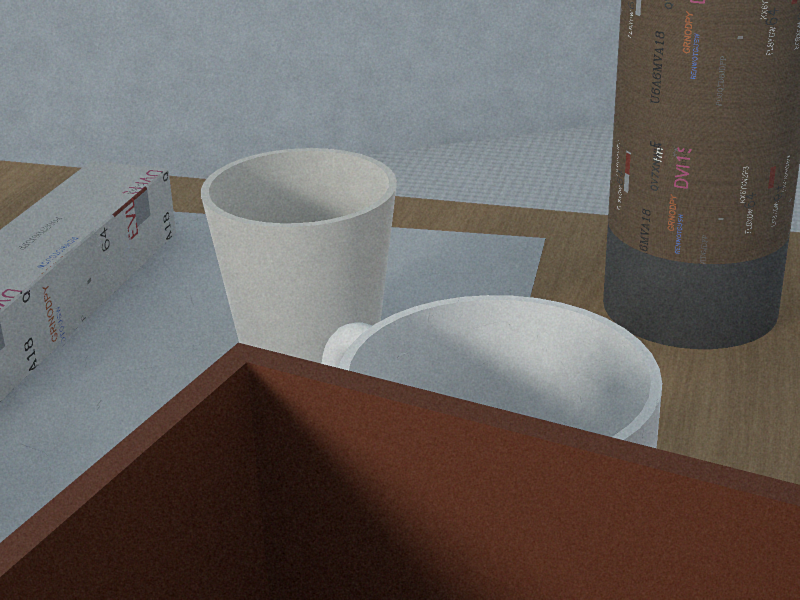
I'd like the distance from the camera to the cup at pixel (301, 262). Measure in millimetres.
From the lens, the cup at pixel (301, 262) is about 455 millimetres away.
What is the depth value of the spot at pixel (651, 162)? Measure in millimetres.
The depth of the spot at pixel (651, 162) is 499 millimetres.
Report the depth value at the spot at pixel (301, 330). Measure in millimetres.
The distance from the camera to the spot at pixel (301, 330) is 473 millimetres.
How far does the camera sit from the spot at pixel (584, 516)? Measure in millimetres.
The distance between the lens and the spot at pixel (584, 516) is 269 millimetres.
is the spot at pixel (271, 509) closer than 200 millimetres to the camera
Nope
